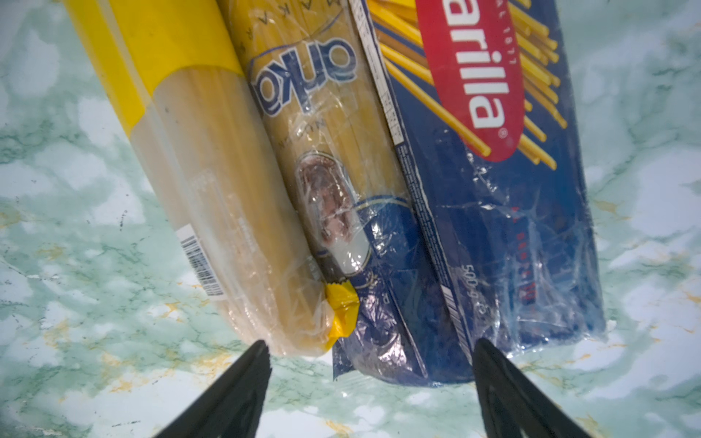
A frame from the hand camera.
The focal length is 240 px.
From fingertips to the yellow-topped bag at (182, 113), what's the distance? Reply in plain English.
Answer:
It measures 10.9 centimeters.
